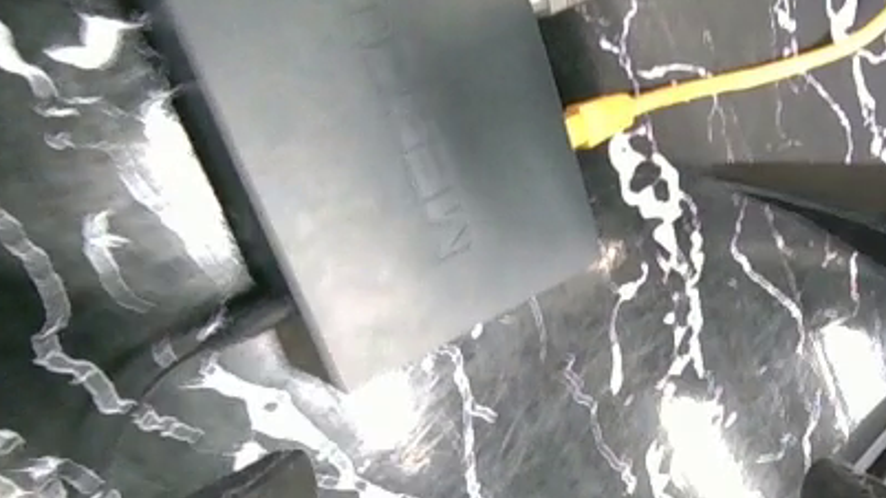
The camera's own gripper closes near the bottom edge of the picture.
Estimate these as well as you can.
measured fingertip distance to the yellow plug at (593, 120) (millimeters): 168
